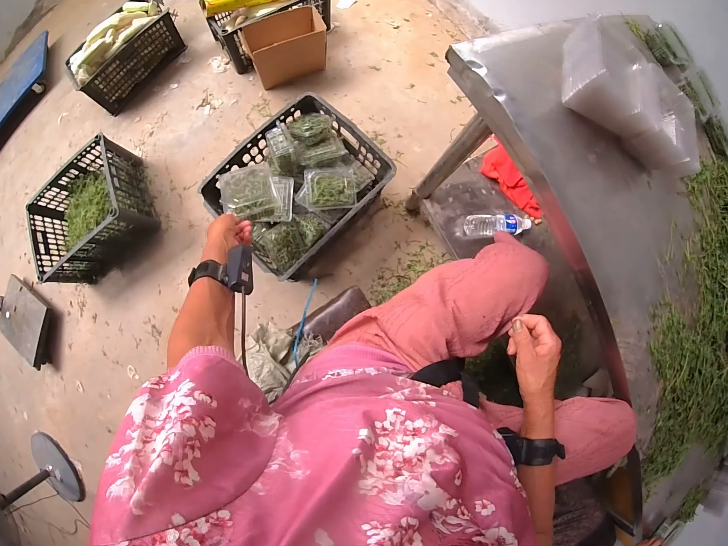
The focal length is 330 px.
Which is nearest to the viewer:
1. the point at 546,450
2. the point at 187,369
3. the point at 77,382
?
the point at 187,369

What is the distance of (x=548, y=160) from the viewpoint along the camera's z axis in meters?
0.33

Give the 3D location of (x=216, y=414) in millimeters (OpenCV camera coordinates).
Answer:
(-103, 99, 195)

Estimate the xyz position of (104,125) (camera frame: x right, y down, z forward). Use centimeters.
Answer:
(-117.6, -67.0, 100.7)

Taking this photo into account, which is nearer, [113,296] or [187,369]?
[187,369]

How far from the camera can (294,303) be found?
3.550 feet

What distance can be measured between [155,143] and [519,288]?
134.6 centimetres

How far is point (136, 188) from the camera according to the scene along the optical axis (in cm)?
96.2

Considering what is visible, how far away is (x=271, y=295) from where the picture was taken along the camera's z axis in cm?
107.1

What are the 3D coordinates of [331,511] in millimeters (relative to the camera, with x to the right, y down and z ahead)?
(-18, 139, 151)

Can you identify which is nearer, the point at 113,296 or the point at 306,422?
the point at 306,422

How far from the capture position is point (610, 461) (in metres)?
0.32

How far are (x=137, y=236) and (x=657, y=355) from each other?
149.7 cm

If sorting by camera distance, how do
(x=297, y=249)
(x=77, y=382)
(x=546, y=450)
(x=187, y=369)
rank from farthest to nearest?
(x=77, y=382) > (x=297, y=249) > (x=546, y=450) > (x=187, y=369)

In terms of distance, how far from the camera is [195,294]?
360mm

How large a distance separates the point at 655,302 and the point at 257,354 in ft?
2.40

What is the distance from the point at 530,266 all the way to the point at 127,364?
1.42 metres

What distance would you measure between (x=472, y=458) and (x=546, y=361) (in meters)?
0.18

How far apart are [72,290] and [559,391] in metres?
2.09

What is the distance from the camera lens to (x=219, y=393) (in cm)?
21.1

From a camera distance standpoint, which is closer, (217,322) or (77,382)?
(217,322)

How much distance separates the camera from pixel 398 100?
1135 mm

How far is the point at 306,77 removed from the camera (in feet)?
3.59
